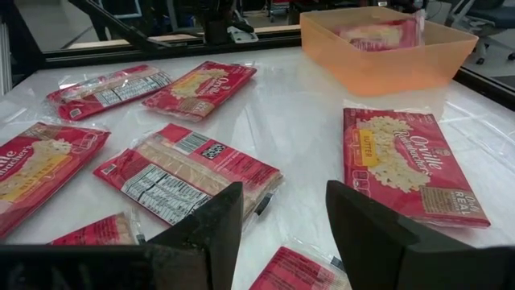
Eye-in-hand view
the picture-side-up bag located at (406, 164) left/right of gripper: right
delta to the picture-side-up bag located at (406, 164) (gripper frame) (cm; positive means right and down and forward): (12.7, 4.5, 12.4)
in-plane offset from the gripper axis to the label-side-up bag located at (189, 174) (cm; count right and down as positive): (-7.6, 5.5)
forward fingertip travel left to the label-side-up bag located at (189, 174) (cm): 12.3
